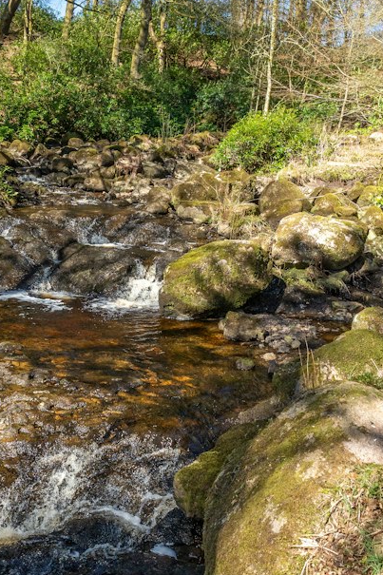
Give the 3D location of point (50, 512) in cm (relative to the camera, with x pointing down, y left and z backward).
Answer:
(165, 105, -446)

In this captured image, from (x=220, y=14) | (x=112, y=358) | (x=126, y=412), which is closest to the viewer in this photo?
(x=126, y=412)

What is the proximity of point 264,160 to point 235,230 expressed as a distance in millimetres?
4693

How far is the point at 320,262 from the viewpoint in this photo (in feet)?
32.7

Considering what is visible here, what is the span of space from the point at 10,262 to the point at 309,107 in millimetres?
12053

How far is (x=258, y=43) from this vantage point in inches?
770

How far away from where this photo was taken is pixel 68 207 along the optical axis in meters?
12.1

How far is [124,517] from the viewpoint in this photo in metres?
4.46

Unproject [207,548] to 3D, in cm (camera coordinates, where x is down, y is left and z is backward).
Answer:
(141, -6, -346)

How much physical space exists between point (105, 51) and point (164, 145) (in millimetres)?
5614

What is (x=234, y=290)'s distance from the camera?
8.53 m

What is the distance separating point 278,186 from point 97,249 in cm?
448

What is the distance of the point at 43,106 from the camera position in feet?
49.9

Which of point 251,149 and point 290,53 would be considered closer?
point 251,149

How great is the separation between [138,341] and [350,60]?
34.7ft

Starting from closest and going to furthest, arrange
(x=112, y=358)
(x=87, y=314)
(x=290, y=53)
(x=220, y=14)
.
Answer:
(x=112, y=358)
(x=87, y=314)
(x=290, y=53)
(x=220, y=14)

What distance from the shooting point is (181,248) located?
1088 centimetres

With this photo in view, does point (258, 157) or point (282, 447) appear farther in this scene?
point (258, 157)

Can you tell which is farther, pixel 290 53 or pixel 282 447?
pixel 290 53

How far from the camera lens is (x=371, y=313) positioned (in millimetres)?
5975

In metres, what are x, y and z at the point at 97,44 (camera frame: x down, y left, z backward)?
(-7.96, 3.11, -19.30)

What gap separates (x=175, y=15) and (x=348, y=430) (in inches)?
932

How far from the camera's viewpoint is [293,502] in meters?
2.90
